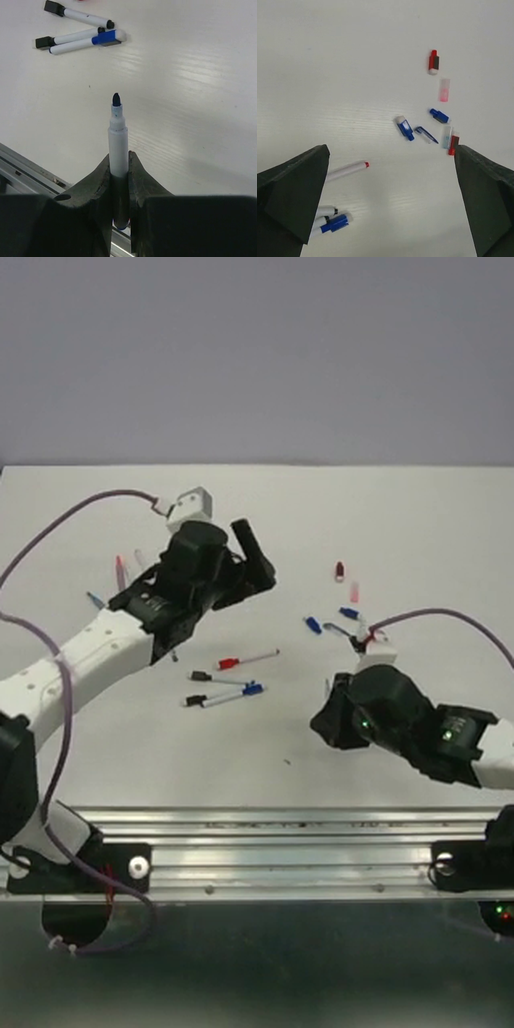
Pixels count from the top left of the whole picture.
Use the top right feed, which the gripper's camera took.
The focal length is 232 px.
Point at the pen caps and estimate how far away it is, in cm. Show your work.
Position in the image: (439, 115)
Endpoints: (429, 109), (449, 122)
Span in the image = √((449 - 429)² + (122 - 109)²) = 24 px
Actual span ≈ 4.0 cm
Distance = focal length × actual span / span in the image = 232 × 4.0 / 24 = 38.7 cm
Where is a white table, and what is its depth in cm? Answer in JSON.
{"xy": [298, 50], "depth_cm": 28.5}
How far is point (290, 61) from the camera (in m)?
0.280
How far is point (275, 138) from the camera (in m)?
0.268
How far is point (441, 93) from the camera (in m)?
0.395
